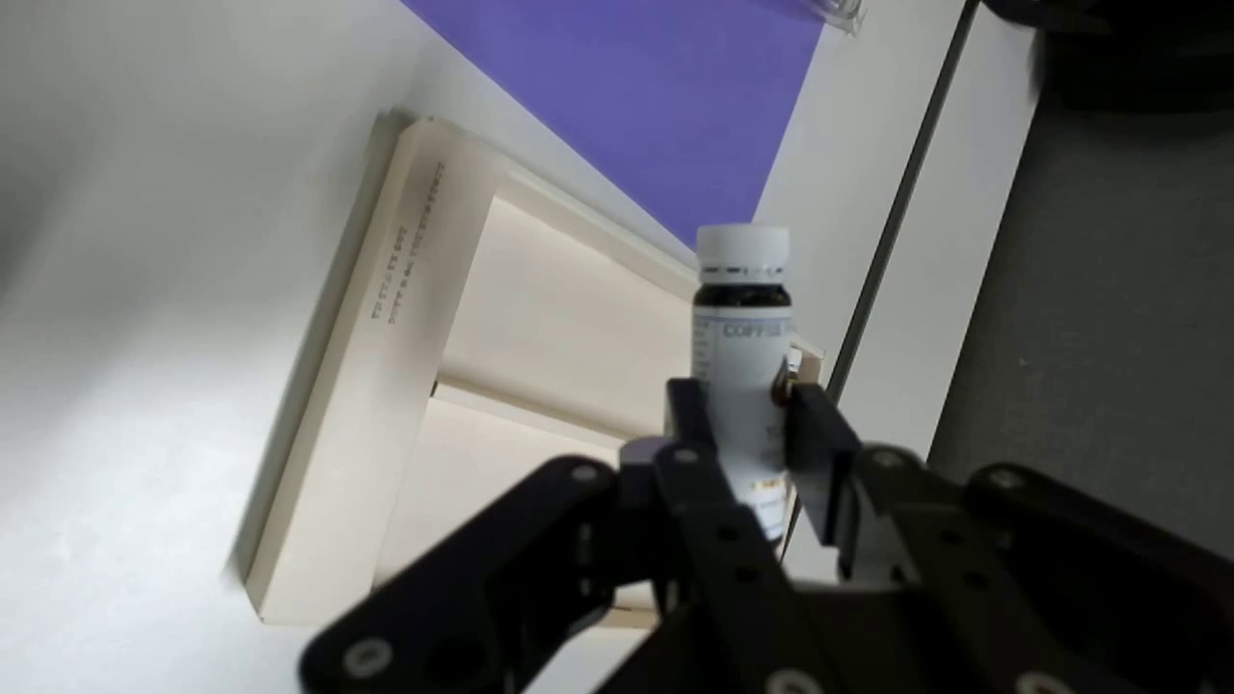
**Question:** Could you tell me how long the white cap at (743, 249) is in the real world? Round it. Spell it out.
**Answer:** two centimetres

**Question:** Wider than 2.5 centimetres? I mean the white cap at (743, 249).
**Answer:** no

